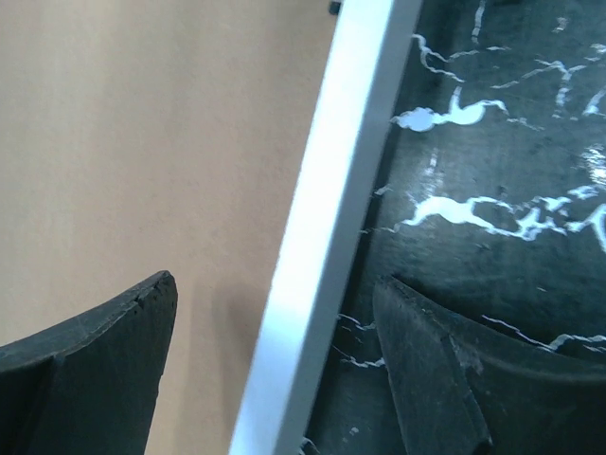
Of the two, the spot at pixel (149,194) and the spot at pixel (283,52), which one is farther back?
the spot at pixel (149,194)
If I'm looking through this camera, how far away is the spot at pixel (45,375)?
roughly 64 millimeters
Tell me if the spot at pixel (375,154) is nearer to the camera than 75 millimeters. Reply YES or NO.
NO
